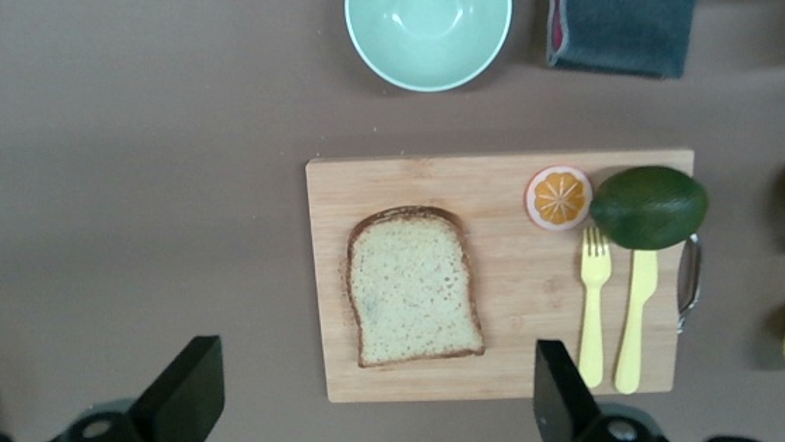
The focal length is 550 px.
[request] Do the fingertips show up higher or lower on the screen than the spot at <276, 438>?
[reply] Higher.
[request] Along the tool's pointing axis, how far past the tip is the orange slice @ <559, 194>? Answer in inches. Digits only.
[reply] 11.8
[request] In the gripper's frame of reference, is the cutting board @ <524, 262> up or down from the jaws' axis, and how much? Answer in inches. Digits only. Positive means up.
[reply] -2.8
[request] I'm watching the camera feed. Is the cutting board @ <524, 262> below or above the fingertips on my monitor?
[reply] Above.
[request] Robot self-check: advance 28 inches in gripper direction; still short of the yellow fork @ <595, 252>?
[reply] Nope.
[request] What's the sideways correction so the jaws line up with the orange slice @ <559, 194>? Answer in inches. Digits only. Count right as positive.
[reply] +5.2
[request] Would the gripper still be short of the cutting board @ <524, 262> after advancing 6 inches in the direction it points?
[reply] Yep.
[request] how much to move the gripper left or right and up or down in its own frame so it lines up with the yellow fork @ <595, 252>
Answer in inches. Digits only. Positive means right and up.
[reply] +6.5, -2.3
